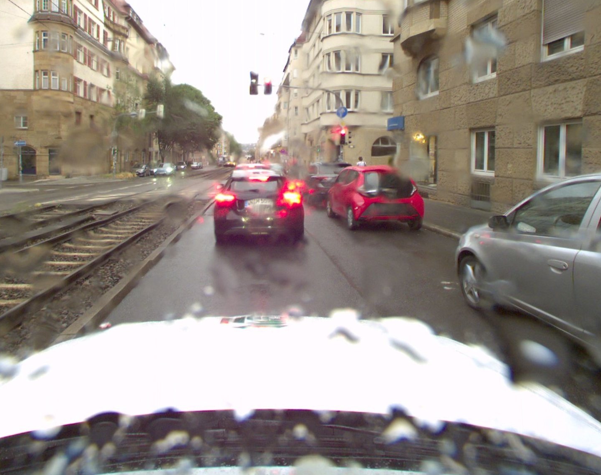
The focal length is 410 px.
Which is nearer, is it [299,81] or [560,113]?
[560,113]

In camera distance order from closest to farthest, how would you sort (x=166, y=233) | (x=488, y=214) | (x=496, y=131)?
(x=488, y=214)
(x=166, y=233)
(x=496, y=131)

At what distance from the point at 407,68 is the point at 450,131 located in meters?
4.88

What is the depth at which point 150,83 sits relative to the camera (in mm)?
51291

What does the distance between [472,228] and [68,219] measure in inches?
422

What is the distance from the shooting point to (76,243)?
26.4 feet

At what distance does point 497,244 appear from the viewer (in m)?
4.19

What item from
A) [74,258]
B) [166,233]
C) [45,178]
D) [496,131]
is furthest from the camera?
[45,178]

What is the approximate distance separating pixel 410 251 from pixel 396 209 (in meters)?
0.93

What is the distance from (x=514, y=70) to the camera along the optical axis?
34.9 ft

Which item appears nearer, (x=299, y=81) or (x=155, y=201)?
(x=155, y=201)

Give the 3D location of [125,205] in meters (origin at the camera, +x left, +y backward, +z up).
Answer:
(6.81, -15.00, 1.18)

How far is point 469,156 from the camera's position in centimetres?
1321

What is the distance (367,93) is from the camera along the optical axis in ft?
111

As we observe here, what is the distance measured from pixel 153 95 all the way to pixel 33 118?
23276 millimetres

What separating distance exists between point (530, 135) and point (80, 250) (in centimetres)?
1048

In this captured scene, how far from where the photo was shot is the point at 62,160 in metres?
32.7

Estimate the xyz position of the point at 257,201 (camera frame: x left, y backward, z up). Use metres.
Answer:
(0.84, -7.65, 0.68)

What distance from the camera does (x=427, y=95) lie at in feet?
52.9

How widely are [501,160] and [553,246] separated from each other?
905 centimetres

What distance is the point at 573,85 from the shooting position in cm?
888

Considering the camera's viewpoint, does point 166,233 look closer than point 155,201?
Yes

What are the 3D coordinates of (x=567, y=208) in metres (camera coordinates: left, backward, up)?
(-1.98, -3.38, 0.24)
